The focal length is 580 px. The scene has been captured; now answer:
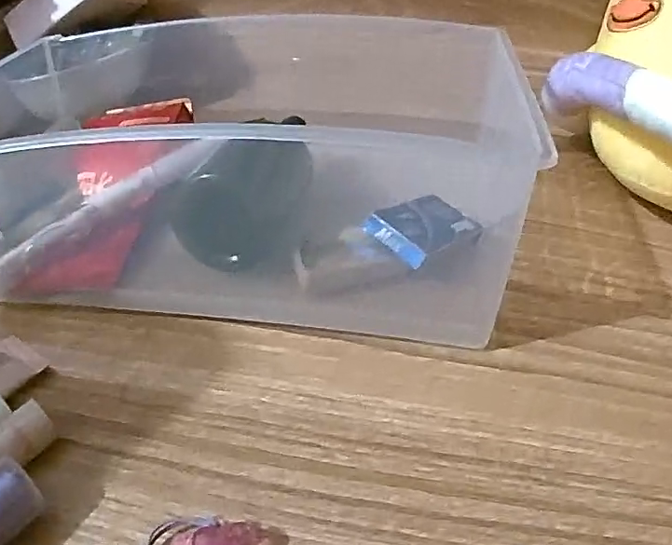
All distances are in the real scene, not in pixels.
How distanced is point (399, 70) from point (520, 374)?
17.4cm

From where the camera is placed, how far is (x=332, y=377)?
17.8 centimetres

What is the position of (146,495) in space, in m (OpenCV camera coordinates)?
(-0.052, 0.059, 0.143)

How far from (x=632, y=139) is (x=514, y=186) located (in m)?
0.13

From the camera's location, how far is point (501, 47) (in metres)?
0.24

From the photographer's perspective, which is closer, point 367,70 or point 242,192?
point 242,192

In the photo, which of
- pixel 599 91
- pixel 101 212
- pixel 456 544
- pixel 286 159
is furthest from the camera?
pixel 599 91

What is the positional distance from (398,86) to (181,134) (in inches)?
6.51

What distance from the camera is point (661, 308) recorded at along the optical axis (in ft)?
0.68

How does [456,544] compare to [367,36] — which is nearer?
[456,544]

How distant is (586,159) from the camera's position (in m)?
0.32

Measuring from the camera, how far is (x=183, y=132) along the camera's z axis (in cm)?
15.2

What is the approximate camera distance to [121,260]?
0.19 metres

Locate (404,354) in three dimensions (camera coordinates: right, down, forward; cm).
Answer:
(2.2, 2.6, 18.6)

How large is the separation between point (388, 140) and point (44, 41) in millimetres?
257

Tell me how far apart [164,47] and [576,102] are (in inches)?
8.22

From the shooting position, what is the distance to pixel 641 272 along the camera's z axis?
22.7cm

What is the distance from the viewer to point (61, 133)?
0.16m

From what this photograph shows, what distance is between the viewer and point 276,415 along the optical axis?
0.17m

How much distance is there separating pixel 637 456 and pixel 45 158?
0.20 m

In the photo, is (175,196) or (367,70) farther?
(367,70)

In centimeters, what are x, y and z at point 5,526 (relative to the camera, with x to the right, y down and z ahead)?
(-8.9, 6.3, 12.3)

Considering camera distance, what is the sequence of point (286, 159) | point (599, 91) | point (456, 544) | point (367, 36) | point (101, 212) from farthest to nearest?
point (367, 36) → point (599, 91) → point (101, 212) → point (286, 159) → point (456, 544)
